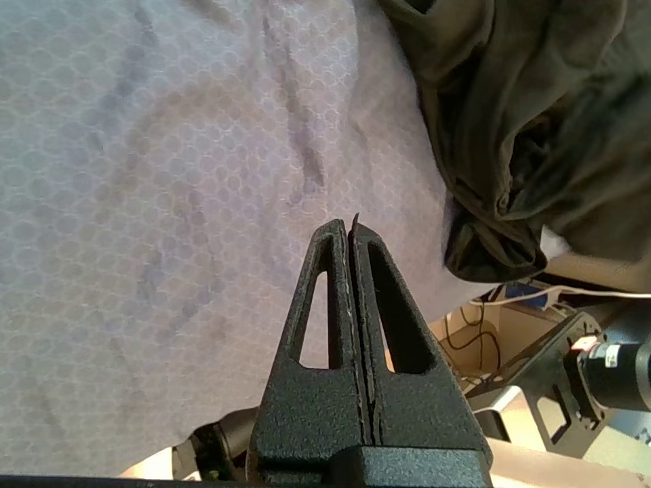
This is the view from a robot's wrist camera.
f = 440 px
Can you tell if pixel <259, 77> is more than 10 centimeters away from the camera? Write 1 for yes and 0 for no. 1
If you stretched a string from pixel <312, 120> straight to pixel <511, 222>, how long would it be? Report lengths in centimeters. 16.8 centimeters
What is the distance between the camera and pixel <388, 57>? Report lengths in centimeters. 25.2 centimeters
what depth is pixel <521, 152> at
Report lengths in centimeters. 30.1 centimeters
